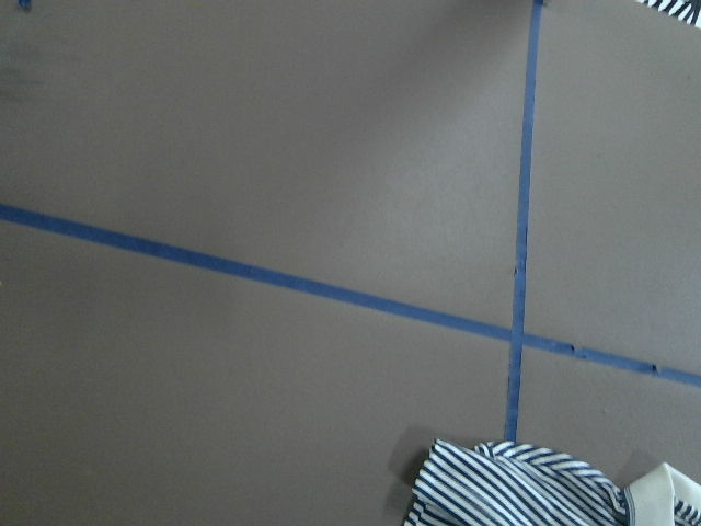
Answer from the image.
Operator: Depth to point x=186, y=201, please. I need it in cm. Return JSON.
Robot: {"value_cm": 34.2}
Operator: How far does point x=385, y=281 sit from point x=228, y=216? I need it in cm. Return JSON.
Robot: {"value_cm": 11.8}
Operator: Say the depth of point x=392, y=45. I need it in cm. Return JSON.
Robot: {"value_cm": 42.7}
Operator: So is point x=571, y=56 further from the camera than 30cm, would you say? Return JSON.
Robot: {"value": true}
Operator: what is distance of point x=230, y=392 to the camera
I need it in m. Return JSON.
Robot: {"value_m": 0.316}
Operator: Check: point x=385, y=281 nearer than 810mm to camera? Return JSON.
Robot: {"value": true}
